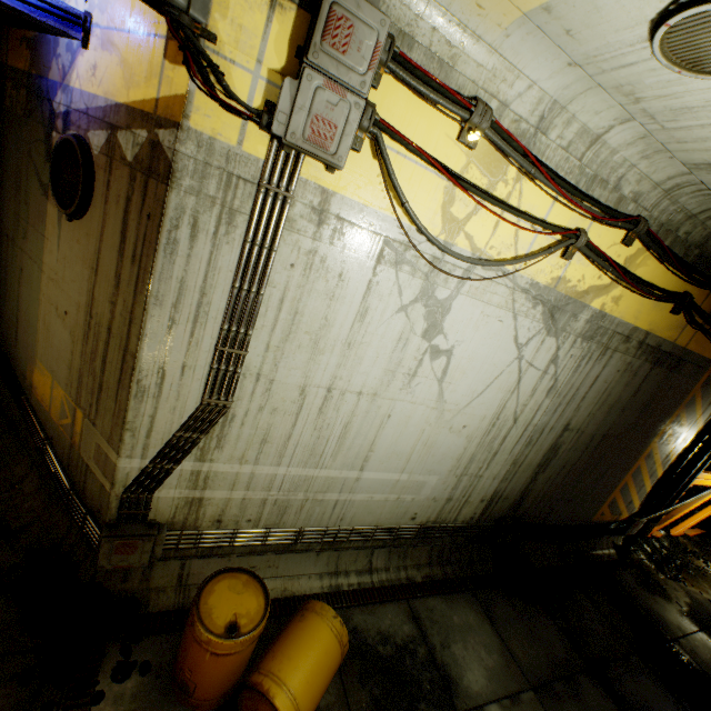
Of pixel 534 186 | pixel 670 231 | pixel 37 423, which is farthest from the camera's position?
pixel 670 231

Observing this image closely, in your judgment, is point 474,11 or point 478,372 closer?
point 474,11

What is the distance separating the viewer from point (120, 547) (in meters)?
4.11

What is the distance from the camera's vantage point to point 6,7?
3.26m

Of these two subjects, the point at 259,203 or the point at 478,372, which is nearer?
the point at 259,203

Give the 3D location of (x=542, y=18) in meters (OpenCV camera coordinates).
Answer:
(1.50, -2.70, 2.85)

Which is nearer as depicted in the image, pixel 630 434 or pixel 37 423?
pixel 37 423

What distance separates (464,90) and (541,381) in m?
4.19

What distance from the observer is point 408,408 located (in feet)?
16.2

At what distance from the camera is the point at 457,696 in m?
4.88

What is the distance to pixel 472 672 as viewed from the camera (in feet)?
17.2

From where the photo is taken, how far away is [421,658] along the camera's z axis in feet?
16.9

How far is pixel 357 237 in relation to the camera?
364 cm

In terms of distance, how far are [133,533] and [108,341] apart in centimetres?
225

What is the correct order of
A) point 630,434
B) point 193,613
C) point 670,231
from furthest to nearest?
point 630,434
point 670,231
point 193,613

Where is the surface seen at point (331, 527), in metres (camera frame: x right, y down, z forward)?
(-0.37, 2.65, 5.49)

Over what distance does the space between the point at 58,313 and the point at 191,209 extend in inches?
104

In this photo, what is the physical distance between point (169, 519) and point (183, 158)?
4.05 meters

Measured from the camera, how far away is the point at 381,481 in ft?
17.8

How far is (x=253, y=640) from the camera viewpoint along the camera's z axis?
144 inches

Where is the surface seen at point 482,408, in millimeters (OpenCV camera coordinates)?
(1955, 811, 5465)

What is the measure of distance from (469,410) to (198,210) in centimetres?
438

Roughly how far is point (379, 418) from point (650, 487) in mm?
8537
